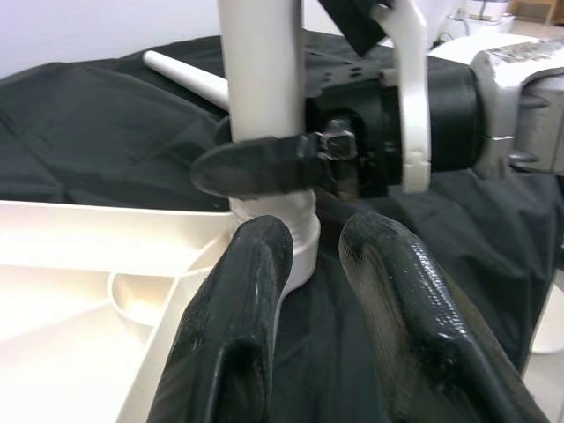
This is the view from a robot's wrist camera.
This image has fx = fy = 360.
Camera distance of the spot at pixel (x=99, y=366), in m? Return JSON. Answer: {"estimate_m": 0.185}
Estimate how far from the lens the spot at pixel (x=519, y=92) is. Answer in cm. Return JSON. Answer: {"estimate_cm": 14.2}
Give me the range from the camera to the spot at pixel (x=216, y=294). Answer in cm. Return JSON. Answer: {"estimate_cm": 6.5}
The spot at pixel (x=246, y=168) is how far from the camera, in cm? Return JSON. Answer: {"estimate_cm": 15.7}
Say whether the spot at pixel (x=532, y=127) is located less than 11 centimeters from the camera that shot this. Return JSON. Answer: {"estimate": false}
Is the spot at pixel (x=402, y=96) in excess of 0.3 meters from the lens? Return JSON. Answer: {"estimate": false}
